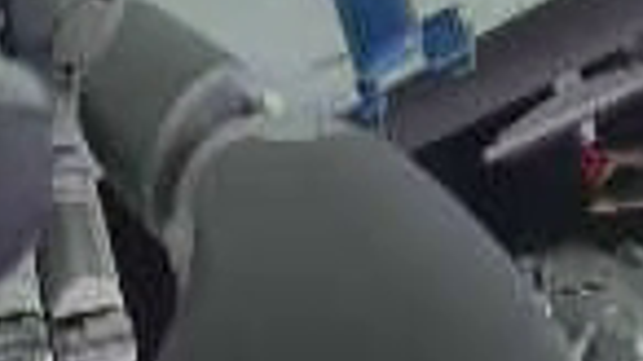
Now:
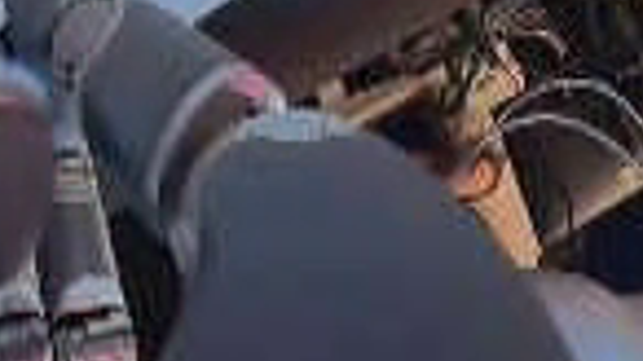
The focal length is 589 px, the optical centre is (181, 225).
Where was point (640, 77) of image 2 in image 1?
out of view
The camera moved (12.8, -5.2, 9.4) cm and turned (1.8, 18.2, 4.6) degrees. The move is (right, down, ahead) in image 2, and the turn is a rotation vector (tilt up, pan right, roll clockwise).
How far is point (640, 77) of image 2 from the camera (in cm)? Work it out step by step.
Match in image 1: out of view, so can't triangulate
Depth by eye: about 49.4 cm
